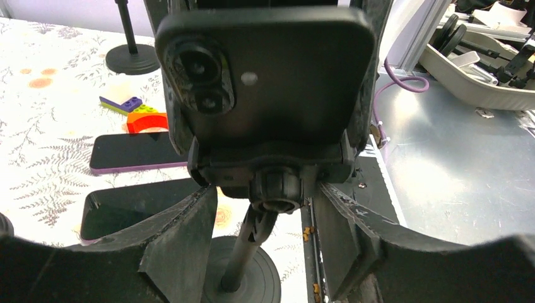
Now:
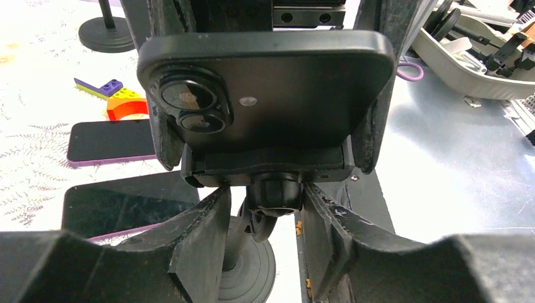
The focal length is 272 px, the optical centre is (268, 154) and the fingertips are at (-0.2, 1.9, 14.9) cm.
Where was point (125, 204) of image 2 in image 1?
[139, 207]
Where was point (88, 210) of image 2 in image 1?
[105, 212]
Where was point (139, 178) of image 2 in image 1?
[153, 185]
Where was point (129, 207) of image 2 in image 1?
[143, 210]
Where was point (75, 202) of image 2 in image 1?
[94, 205]
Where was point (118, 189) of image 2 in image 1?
[133, 194]
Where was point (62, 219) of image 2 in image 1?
[82, 221]
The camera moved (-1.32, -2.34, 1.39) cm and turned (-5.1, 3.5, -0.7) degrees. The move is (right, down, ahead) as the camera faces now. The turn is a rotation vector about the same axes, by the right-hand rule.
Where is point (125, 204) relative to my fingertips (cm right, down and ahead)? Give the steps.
Same point in image 1: (139, 207)
Lens distortion: small
Without the rotation = (139, 207) rotated by (5.1, -3.5, 0.7) degrees = (119, 182)
Parallax in y = 182 - 204 = -22 px
Pixels from centre = 182 - 154 = 28 px
Depth = (focal length * move down - pixels from centre * move ahead) / parallax = (272 * (-2.34) - 28 * 1.39) / (-22) = (-636.48 - 38.92) / (-22) = -675.4 / (-22) = 30.7 cm
Right of the camera ~ -16.4 cm
Down from the camera ~ 5.7 cm
Offset = (right, down, depth) - fingertips = (-16.4, 5.7, 30.7) - (-0.2, 1.9, 14.9) = (-16.2, 3.8, 15.8) cm
Between the fingers? no
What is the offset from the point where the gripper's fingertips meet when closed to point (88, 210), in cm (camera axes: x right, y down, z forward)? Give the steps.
Same point in image 1: (105, 212)
Lens distortion: small
Without the rotation = (105, 212) rotated by (5.1, -3.5, 0.7) degrees = (84, 187)
Parallax in y = 187 - 210 = -23 px
Pixels from centre = 187 - 154 = 33 px
Depth = (focal length * move down - pixels from centre * move ahead) / parallax = (272 * (-2.34) - 33 * 1.39) / (-23) = (-636.48 - 45.87) / (-23) = -682.35 / (-23) = 29.7 cm
Right of the camera ~ -20.0 cm
Down from the camera ~ 6.2 cm
Offset = (right, down, depth) - fingertips = (-20.0, 6.2, 29.7) - (-0.2, 1.9, 14.9) = (-19.8, 4.3, 14.8) cm
Between the fingers? no
